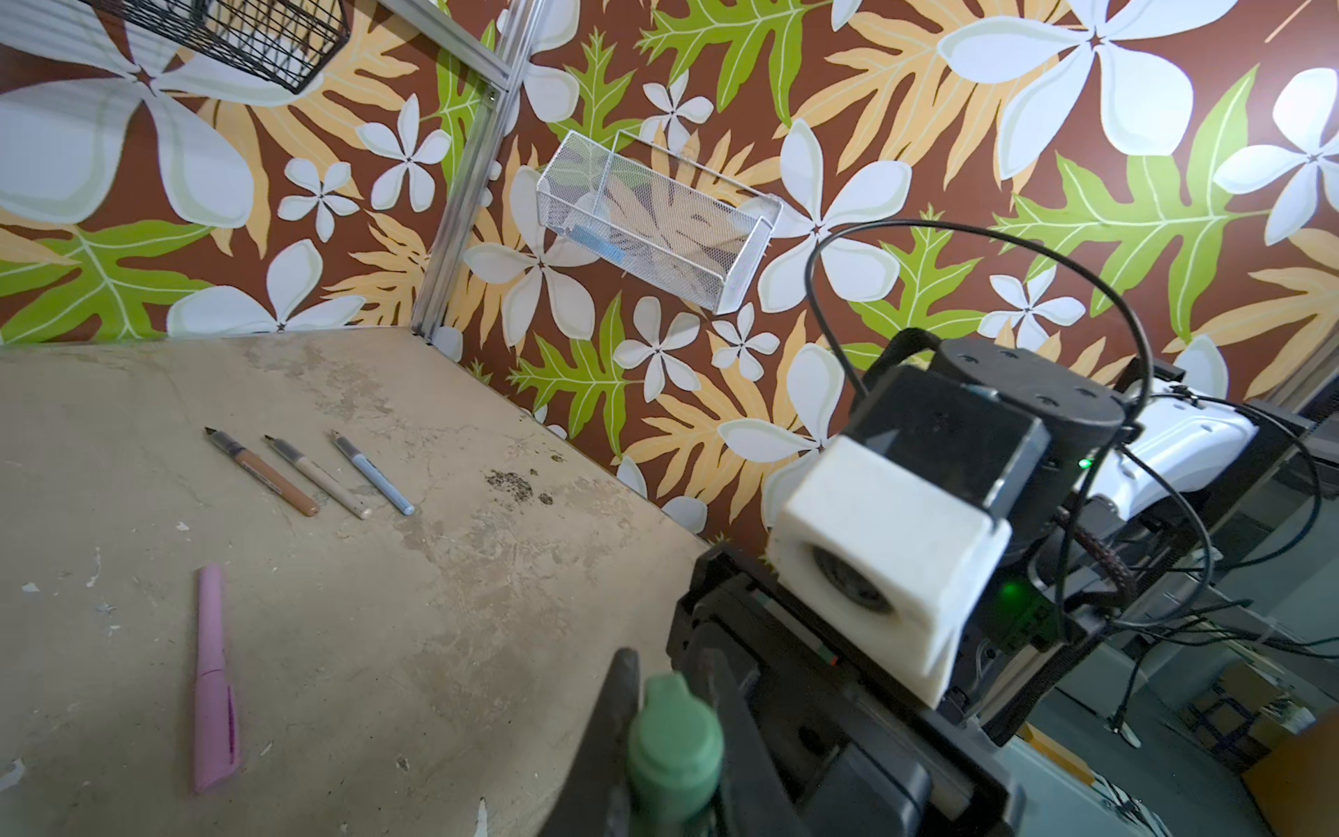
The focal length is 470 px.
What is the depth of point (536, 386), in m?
0.792
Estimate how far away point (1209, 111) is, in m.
0.477
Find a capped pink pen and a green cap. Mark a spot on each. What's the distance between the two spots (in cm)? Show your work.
Capped pink pen: pixel (213, 665), depth: about 26.7 cm
Green cap: pixel (673, 732), depth: about 6.0 cm
Gap in the image plane: about 27.6 cm
Depth gap = 26.7 - 6.0 = 20.7 cm
Distance = sqrt(gap in the image plane^2 + depth gap^2) = sqrt(27.6^2 + 20.7^2) = 34.5 cm
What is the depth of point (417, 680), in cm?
32.6
